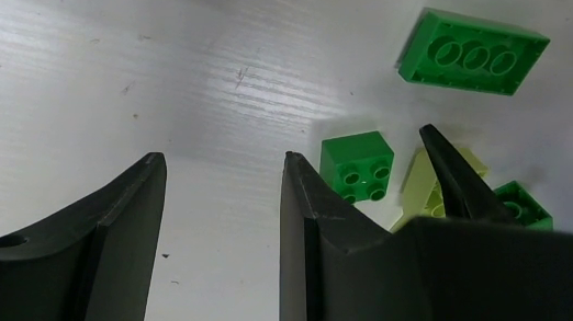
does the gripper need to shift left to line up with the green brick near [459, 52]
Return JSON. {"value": false}
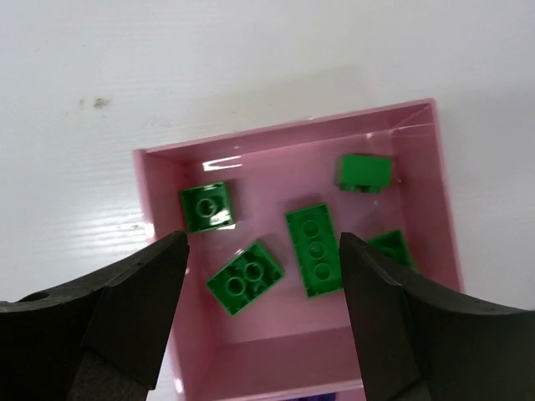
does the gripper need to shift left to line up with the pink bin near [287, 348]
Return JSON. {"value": false}
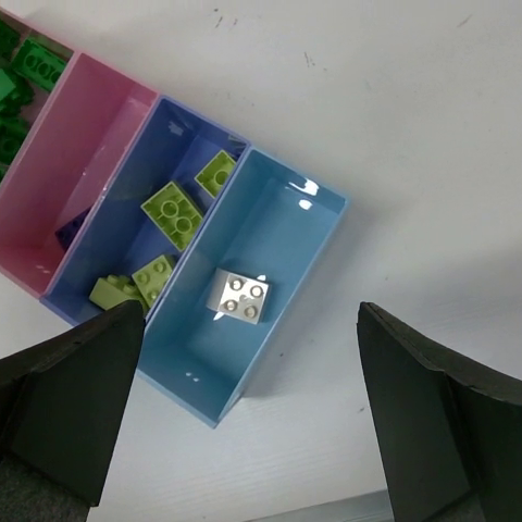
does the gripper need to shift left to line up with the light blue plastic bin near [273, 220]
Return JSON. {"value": false}
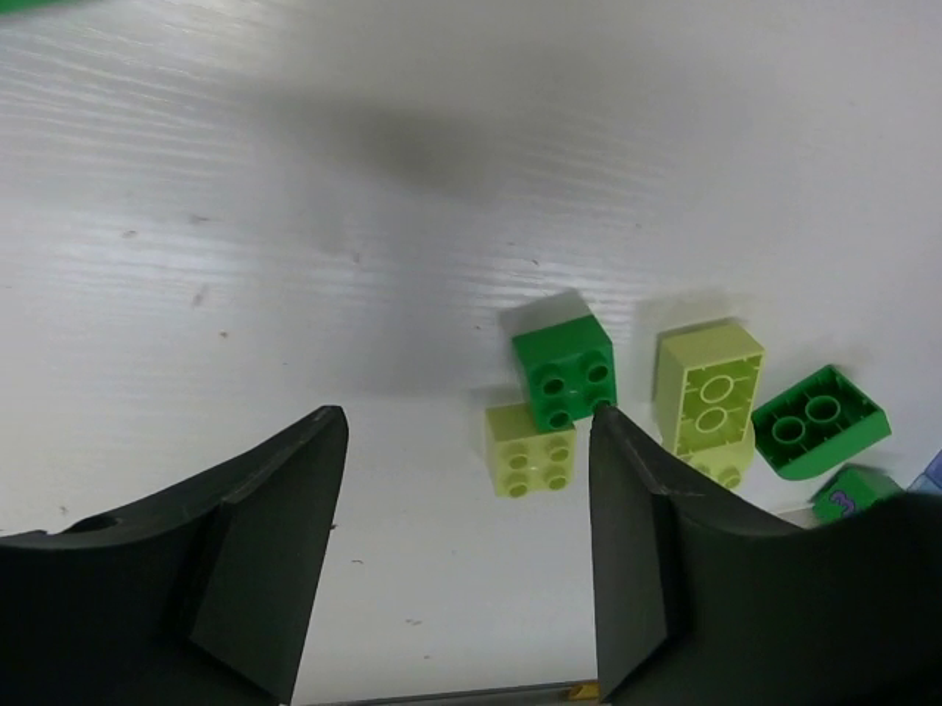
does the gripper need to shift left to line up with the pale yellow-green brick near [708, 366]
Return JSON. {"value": false}
